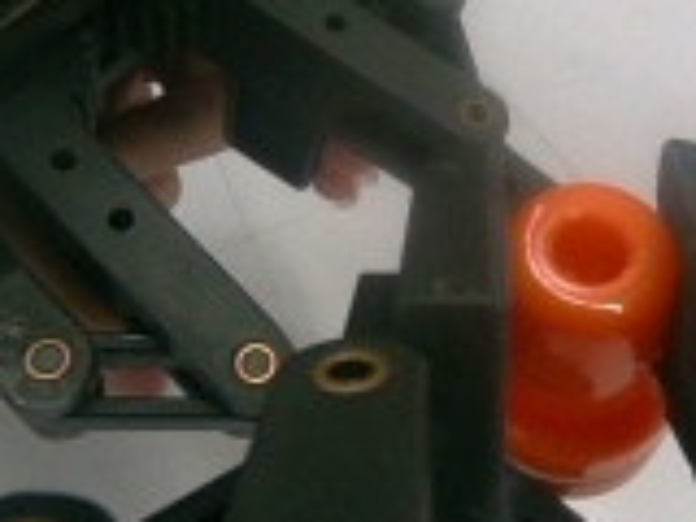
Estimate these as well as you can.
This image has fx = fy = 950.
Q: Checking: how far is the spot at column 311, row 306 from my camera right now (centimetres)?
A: 26.3cm
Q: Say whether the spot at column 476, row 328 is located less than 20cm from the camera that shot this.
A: Yes
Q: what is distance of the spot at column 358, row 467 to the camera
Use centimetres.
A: 5.9cm
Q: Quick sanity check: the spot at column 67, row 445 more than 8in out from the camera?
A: Yes
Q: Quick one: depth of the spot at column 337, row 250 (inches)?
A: 10.9in
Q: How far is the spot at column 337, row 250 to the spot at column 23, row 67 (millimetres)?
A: 160mm
